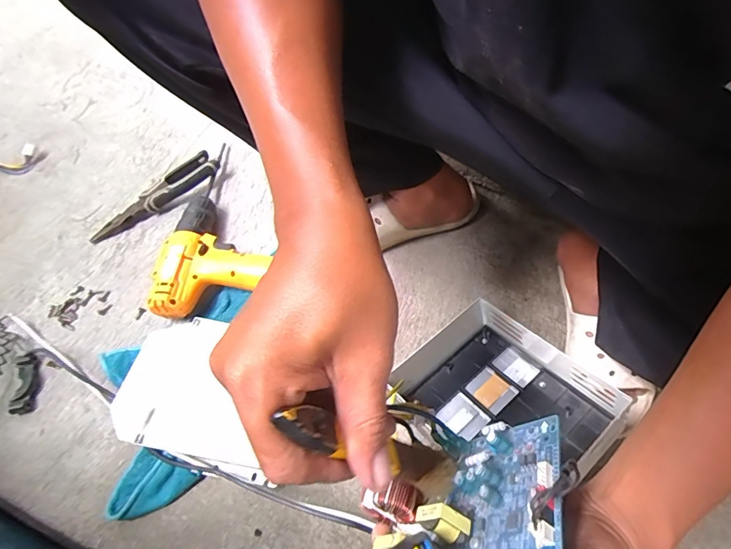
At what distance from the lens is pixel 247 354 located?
7.33 inches

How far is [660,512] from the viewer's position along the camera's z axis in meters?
0.237

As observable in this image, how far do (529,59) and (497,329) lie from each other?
373 mm

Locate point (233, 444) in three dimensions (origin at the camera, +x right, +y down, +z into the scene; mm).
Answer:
(-147, 194, 503)

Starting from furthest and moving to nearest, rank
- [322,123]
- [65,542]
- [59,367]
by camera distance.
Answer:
1. [59,367]
2. [65,542]
3. [322,123]

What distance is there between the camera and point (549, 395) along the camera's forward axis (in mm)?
452

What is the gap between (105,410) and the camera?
557mm

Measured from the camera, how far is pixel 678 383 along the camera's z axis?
265 mm

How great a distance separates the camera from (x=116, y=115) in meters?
0.908

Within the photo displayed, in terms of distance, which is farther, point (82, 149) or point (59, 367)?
point (82, 149)

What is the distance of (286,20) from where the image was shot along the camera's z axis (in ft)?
0.775

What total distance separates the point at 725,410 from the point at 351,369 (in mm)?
232

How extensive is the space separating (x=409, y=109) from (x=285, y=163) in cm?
14.2

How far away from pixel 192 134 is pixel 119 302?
42.7cm

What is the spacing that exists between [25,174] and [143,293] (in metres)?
0.438

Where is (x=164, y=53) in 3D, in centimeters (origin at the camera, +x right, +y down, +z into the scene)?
(-15.1, -16.9, 34.5)

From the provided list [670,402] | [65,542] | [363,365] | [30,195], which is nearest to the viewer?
[363,365]

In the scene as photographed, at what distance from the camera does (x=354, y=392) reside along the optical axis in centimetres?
20.2

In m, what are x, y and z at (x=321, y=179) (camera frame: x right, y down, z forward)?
(-0.022, -0.049, 0.222)

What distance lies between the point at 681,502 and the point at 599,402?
0.209 m

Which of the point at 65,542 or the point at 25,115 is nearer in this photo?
the point at 65,542

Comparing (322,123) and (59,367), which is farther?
(59,367)

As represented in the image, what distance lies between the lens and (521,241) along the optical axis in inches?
24.65
